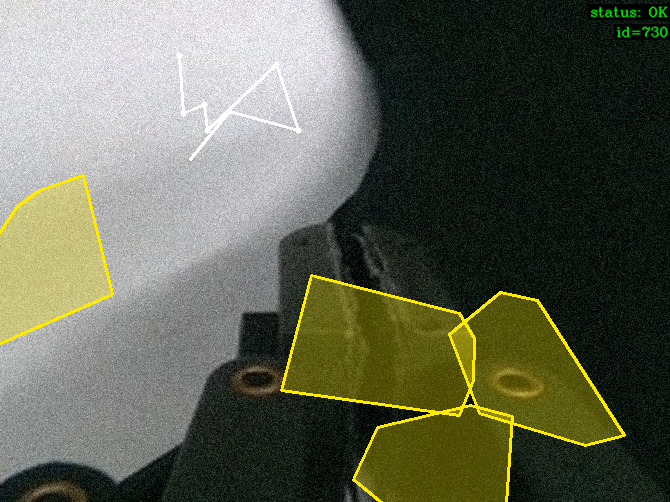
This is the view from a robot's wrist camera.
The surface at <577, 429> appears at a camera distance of 0.066 m.
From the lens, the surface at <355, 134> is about 0.165 m away.
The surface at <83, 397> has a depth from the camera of 0.118 m.
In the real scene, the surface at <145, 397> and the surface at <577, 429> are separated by 0.083 m, point to point.
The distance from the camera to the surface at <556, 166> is 0.174 m.
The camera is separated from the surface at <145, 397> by 0.121 m.
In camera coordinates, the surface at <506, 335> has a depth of 0.136 m.
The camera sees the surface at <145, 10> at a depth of 0.168 m.
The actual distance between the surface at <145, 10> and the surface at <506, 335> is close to 0.123 m.
